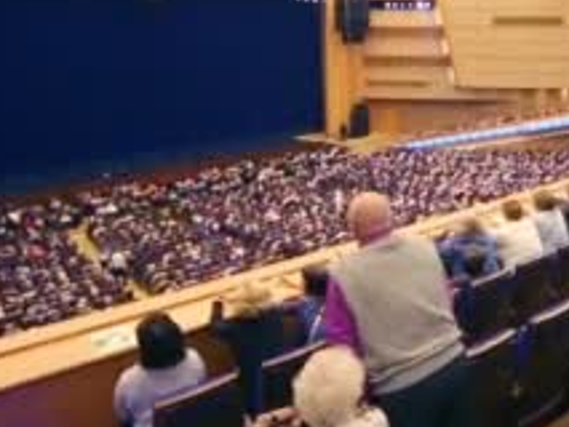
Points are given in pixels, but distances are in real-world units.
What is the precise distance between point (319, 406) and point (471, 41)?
90.5 feet

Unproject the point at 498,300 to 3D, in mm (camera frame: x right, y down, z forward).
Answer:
(1106, 449, 3088)

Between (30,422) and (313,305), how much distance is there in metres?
1.23

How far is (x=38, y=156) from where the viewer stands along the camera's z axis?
2340 centimetres

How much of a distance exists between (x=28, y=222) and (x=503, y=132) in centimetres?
1468

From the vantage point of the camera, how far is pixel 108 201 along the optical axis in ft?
72.0

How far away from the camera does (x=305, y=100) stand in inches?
1138

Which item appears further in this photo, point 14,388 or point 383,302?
point 14,388

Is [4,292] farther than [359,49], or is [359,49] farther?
[359,49]

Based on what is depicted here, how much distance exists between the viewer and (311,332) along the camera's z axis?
9.68 ft

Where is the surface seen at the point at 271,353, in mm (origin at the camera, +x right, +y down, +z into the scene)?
(-9, 625, 3059)

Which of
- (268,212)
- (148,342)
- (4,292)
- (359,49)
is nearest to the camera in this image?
(148,342)

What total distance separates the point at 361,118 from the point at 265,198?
38.0ft

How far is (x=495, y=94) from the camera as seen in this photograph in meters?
27.3

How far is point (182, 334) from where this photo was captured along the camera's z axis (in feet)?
9.66

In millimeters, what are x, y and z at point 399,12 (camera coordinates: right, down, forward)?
(5618, -9743, 28873)

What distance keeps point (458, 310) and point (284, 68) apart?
26200 millimetres

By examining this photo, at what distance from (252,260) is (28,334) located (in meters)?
9.97

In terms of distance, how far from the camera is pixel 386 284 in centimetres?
178

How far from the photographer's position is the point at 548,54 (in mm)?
24131

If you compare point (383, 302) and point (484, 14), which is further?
point (484, 14)

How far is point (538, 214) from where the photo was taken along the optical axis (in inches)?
149

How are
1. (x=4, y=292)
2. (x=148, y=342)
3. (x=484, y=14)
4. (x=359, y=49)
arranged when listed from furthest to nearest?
(x=359, y=49) → (x=484, y=14) → (x=4, y=292) → (x=148, y=342)
